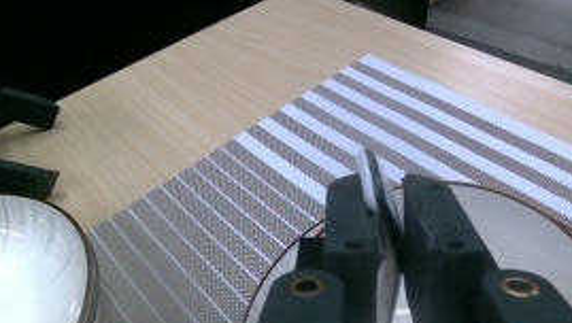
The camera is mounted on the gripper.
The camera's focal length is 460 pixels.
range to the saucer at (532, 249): 173 mm
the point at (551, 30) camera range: 1561 mm
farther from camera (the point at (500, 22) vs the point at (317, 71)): the point at (500, 22)
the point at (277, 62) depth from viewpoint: 425 mm
